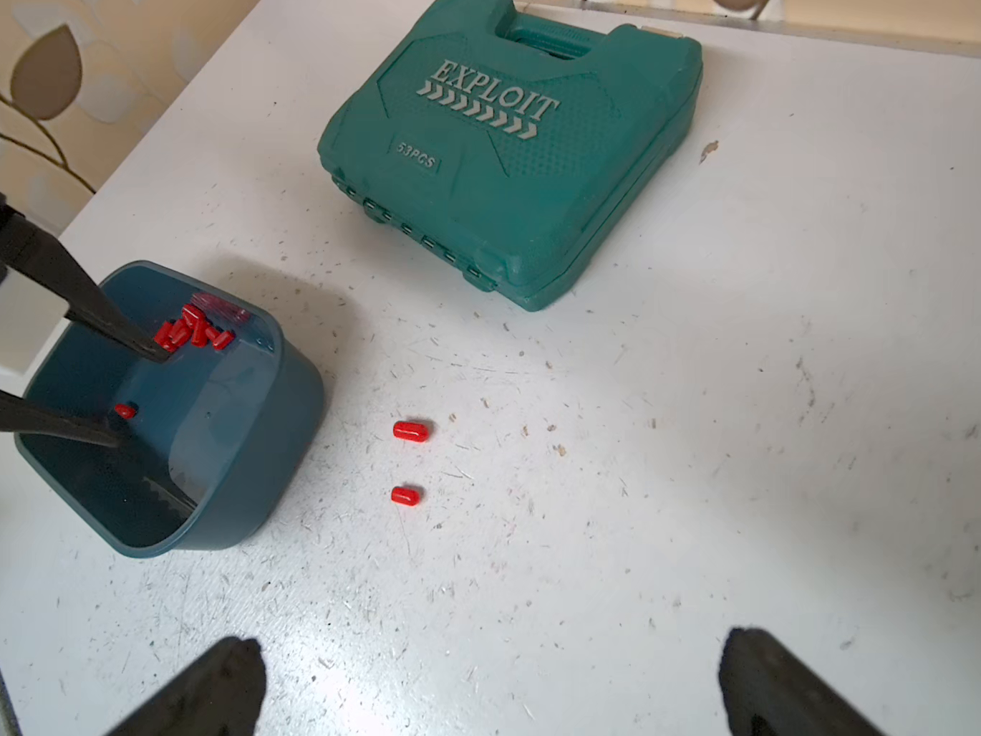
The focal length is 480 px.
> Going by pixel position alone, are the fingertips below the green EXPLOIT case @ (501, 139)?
Yes
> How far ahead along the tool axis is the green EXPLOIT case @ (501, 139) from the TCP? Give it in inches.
11.8 inches
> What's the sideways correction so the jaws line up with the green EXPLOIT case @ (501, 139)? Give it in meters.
Right 0.011 meters
